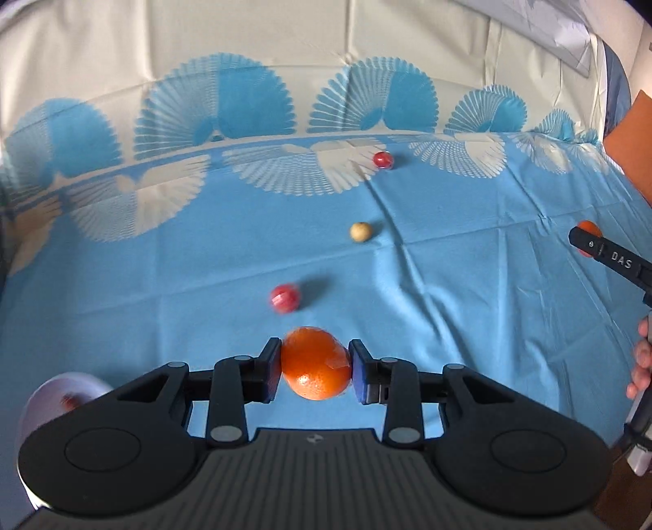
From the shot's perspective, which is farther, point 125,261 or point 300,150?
point 300,150

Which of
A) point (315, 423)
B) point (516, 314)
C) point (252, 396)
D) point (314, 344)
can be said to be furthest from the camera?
point (516, 314)

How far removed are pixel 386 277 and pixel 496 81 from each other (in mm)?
533

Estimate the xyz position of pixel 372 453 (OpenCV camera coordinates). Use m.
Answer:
(0.011, 0.038, 0.055)

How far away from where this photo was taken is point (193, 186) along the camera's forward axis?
0.417 metres

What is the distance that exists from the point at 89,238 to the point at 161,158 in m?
0.174

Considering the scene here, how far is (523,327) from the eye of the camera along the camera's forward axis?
12.12 inches

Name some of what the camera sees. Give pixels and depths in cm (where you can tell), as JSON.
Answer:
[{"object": "white bowl", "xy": [53, 398]}, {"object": "orange", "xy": [316, 363], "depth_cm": 12.9}, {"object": "blue cloth", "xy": [469, 253], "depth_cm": 36.9}]

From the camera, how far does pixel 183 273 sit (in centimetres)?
33.8

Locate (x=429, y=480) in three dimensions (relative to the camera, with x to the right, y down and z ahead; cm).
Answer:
(2.1, 4.0, 4.5)

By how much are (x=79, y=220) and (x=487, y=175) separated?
70.6 centimetres

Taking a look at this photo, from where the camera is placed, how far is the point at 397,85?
1.486 feet

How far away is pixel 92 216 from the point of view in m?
0.382

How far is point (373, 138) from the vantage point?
0.498 meters

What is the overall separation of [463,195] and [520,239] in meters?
0.116

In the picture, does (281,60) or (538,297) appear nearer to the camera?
(538,297)

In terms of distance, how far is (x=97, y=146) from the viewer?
36.2 centimetres

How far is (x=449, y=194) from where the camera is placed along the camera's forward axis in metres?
0.431
